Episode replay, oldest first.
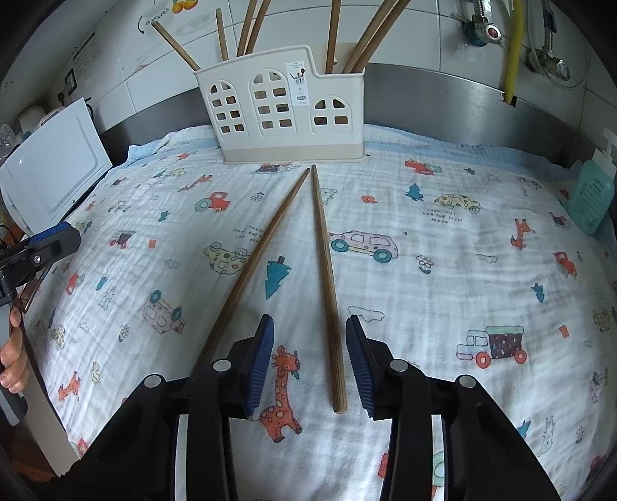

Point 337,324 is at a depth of 135 millimetres.
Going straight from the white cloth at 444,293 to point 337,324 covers 74 millimetres.
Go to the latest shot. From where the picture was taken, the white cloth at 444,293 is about 138 millimetres away.
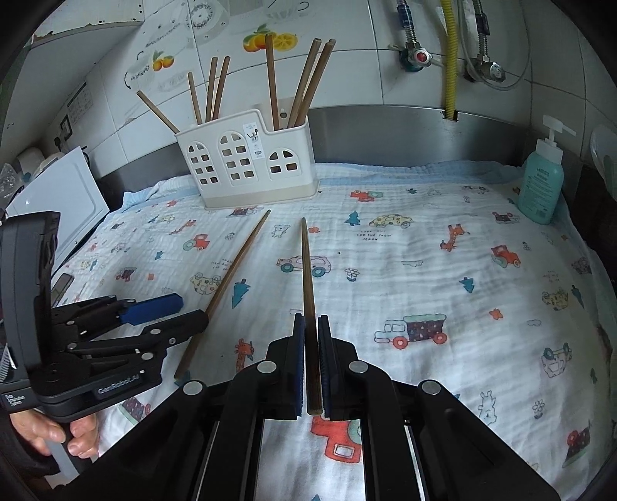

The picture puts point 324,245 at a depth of 250 millimetres.
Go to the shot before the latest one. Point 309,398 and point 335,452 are 33 millimetres apart.
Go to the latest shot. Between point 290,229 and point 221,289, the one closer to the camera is point 221,289.
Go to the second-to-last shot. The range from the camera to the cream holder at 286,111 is 221 millimetres.
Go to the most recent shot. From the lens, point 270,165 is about 299 millimetres away.
